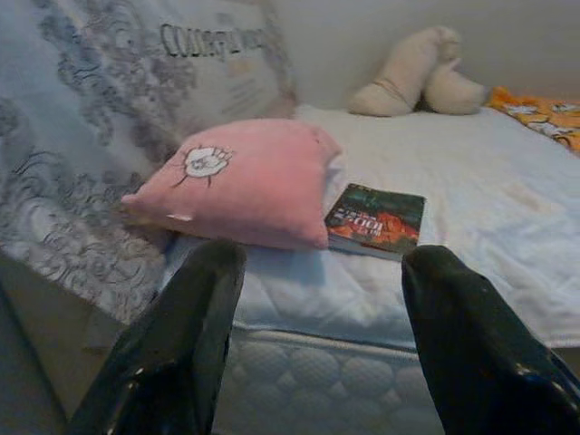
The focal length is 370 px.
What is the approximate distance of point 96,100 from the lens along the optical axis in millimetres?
497

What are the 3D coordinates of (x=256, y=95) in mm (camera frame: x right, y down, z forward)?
(-114, -377, 1147)

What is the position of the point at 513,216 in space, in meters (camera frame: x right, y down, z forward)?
(0.359, -0.002, 0.605)

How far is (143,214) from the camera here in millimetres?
495

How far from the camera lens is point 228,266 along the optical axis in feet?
0.290

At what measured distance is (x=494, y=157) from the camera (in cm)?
88.6

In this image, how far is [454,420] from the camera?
0.073m

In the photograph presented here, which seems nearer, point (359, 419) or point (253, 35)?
point (359, 419)

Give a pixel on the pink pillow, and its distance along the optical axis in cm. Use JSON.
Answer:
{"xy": [240, 180], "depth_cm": 49.9}

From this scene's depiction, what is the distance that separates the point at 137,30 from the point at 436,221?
1.909 ft

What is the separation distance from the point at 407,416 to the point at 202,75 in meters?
0.753

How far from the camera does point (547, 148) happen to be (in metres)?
0.934

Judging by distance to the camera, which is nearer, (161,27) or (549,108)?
(161,27)

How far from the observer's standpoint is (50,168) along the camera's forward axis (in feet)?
1.380

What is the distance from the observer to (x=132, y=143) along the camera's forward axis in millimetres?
566

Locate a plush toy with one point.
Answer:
[422,73]

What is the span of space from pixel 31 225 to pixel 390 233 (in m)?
0.450

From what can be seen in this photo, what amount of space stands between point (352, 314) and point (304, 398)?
0.151m

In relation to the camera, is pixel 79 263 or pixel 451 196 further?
pixel 451 196
